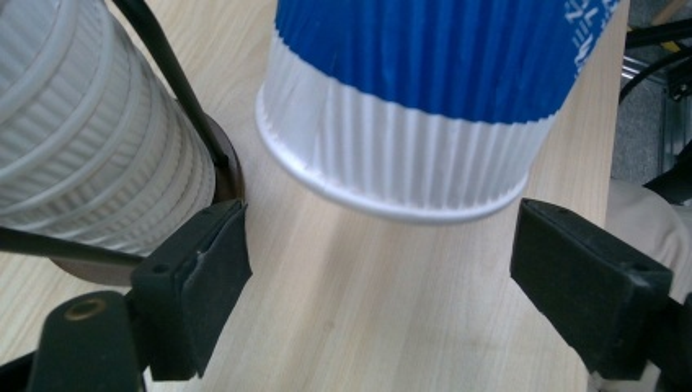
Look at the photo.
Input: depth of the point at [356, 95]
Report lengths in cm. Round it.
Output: Roughly 6 cm.
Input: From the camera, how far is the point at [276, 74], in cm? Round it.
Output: Roughly 7 cm.
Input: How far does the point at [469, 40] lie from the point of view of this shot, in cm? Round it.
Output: I'd estimate 6 cm.
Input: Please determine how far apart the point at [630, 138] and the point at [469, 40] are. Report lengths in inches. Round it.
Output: roughly 50 in
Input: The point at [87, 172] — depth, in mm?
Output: 99 mm from the camera.
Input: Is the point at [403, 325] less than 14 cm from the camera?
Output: No
